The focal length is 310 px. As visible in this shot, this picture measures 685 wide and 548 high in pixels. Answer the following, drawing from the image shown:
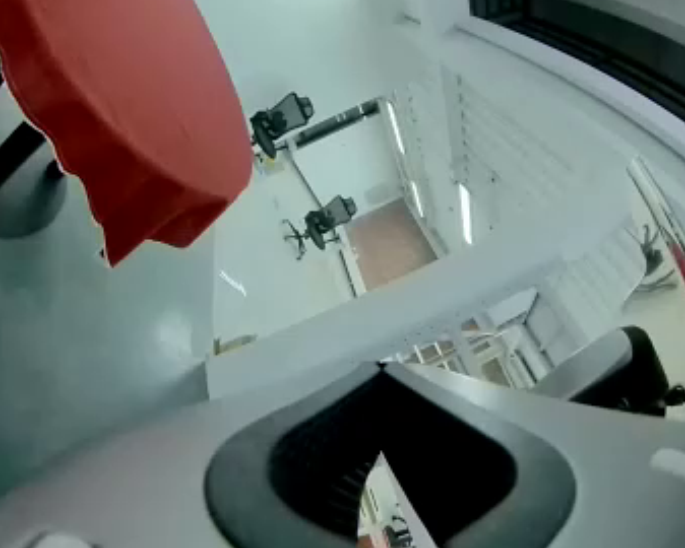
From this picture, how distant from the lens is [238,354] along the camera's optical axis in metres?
1.21

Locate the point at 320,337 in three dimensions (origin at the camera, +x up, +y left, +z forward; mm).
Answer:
(-239, 84, 1153)

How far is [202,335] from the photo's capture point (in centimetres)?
125.8

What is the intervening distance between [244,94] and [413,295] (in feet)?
12.03

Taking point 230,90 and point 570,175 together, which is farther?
point 570,175

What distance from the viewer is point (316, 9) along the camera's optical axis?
273.5cm

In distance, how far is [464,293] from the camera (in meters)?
1.07

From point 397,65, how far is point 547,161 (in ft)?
8.22

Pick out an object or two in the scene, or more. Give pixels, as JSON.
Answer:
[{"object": "red table", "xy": [98, 55]}]

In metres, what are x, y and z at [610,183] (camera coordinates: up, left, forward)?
(0.380, -1.240, 1.070)

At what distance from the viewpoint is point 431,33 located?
2330 millimetres

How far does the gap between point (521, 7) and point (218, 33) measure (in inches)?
135.54

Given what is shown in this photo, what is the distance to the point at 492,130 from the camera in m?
2.64

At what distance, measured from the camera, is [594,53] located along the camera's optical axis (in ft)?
5.63

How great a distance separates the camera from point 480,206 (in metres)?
3.70

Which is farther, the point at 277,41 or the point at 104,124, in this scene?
the point at 277,41

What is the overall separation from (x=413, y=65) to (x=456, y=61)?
1508mm

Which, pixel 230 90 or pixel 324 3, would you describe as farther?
pixel 324 3
